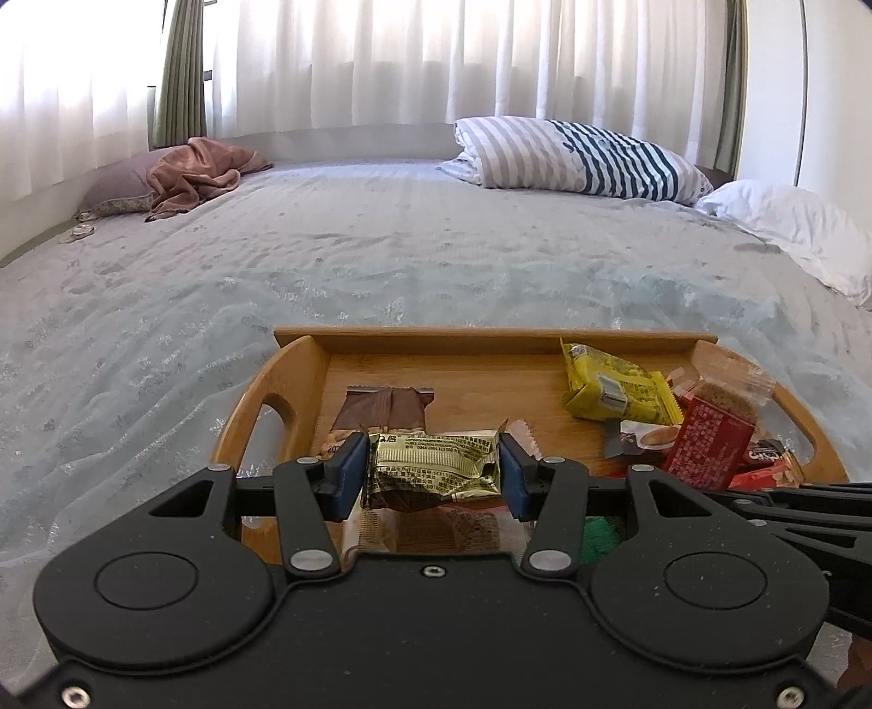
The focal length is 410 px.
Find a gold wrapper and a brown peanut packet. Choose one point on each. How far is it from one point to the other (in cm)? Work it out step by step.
Gold wrapper: at (413, 473), depth ≈ 13.5 cm
Brown peanut packet: at (370, 409), depth ≈ 21.1 cm
Gap in the image plane ≈ 2.8 cm
Depth gap = 21.1 − 13.5 = 7.6 cm
Total distance = √(gap in the image plane² + depth gap²) = √(2.8² + 7.6²) = 8.1 cm
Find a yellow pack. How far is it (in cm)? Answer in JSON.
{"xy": [606, 387], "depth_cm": 23.6}
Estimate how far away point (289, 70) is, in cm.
122.9
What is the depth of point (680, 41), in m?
1.137
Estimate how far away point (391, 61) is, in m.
1.250
